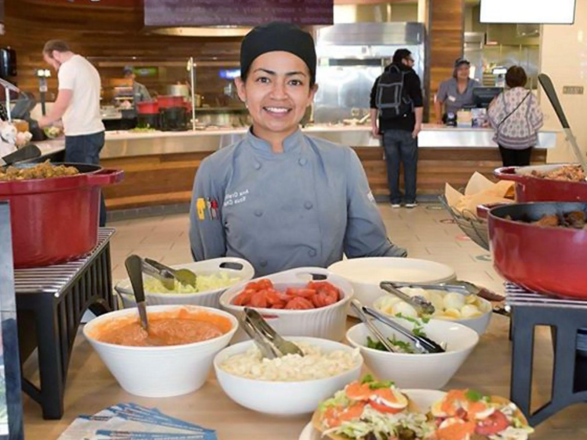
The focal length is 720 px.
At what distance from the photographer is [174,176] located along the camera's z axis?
804 cm

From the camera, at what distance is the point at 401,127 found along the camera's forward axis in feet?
26.4

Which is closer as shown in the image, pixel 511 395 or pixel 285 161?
pixel 511 395

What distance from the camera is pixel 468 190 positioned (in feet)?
9.55

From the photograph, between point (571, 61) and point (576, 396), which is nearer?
point (576, 396)

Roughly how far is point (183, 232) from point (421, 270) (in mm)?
5412

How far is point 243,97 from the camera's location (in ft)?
6.65

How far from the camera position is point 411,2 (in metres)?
11.3

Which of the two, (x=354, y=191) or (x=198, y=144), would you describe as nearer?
(x=354, y=191)

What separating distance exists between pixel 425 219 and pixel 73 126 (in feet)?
12.1

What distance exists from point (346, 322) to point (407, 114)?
657cm

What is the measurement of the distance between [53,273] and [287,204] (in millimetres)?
845

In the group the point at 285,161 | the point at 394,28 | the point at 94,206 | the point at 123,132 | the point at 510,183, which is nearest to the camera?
the point at 94,206

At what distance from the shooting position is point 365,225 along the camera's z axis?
7.20ft

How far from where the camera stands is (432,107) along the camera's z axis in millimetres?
10677

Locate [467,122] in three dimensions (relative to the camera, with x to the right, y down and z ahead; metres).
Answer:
(2.04, -1.14, 8.41)

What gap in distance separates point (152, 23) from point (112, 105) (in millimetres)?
1559

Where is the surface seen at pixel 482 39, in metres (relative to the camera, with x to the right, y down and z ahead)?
(3.03, -2.89, 11.51)

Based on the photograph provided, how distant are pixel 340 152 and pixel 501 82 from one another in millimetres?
10098

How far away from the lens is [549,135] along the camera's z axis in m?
7.91

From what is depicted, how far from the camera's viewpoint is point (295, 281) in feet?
5.57

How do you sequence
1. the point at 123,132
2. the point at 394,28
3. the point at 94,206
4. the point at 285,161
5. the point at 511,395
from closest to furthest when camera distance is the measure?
the point at 511,395
the point at 94,206
the point at 285,161
the point at 123,132
the point at 394,28

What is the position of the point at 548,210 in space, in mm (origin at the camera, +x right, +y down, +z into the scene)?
(486, -19, 1373)
